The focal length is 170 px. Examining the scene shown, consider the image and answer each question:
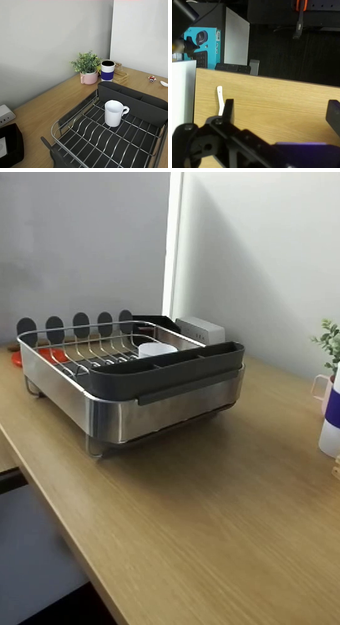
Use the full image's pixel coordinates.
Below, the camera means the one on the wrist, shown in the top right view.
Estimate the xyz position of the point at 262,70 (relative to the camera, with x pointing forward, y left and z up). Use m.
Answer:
(1.354, -0.050, 0.102)

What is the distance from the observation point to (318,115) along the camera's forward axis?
0.55 m

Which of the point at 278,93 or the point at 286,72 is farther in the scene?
the point at 286,72

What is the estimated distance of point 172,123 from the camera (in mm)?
639

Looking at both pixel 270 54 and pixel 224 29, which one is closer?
pixel 224 29

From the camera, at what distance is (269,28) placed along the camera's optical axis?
126.8 centimetres

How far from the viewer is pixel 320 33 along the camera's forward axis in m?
1.21

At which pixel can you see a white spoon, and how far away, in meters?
[220,95], 0.591 meters

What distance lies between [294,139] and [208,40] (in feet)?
1.81

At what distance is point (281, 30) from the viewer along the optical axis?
1.25 meters

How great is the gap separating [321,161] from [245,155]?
37 millimetres

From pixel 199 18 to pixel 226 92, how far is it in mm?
431

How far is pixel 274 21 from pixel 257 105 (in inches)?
11.06

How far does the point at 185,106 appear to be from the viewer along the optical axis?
70.8cm

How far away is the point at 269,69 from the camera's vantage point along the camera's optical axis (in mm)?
1341

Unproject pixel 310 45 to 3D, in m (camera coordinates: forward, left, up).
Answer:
(1.239, -0.391, 0.272)

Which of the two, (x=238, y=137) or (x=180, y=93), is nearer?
(x=238, y=137)

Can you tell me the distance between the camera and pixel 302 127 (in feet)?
1.85
